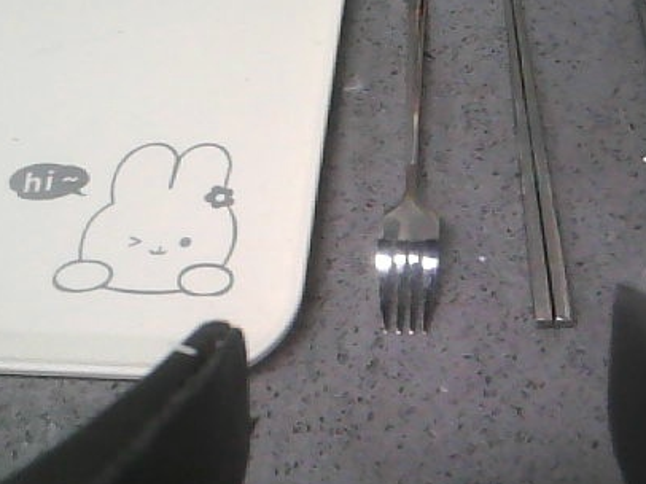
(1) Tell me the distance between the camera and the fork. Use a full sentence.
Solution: The fork appears at a camera distance of 30.6 centimetres.
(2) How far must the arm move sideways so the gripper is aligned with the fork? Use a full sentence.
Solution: Measured left/right from the fingertips, the fork sits 0.8 centimetres to the left.
